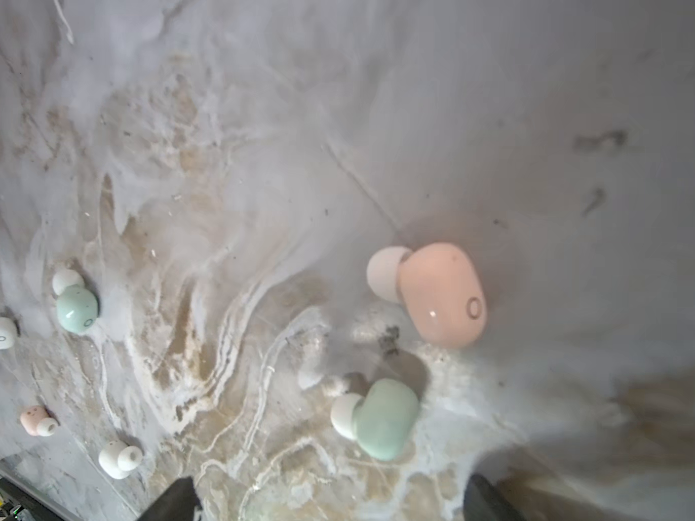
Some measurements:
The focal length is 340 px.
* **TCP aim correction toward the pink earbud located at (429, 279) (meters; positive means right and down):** (0.021, -0.060)
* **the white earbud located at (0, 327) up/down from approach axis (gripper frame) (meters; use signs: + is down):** 0.026
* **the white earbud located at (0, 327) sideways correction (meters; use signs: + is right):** -0.211
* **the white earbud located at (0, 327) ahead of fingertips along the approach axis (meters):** 0.129
